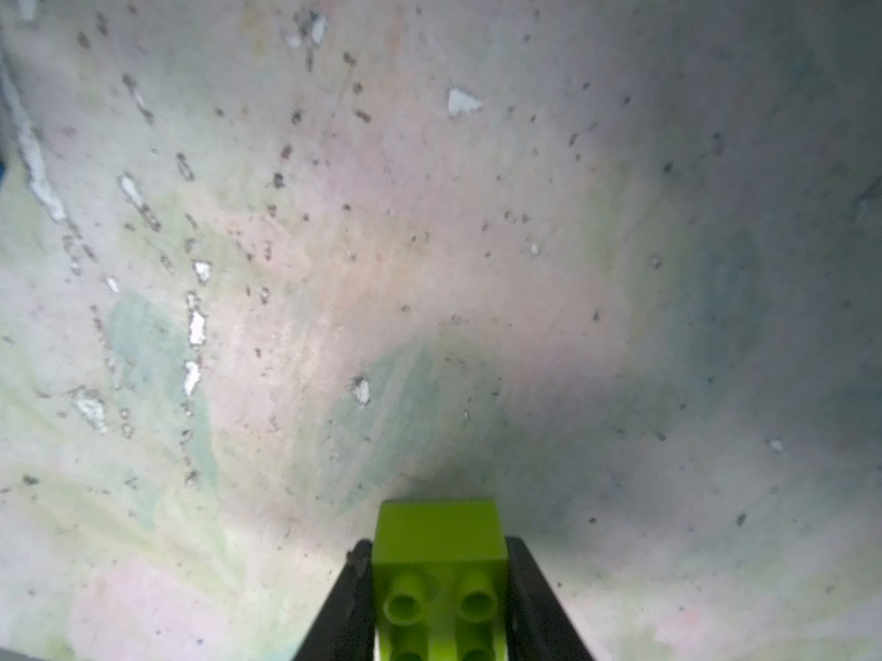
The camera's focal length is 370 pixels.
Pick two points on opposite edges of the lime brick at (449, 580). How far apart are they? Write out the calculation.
Physical size ≈ 2.9 cm
Edge pixels: (373, 580), (506, 580)
Size in pixels = 506 - 373 = 133 px
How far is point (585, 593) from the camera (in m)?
0.111
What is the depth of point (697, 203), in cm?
8.1
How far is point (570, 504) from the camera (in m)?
0.102
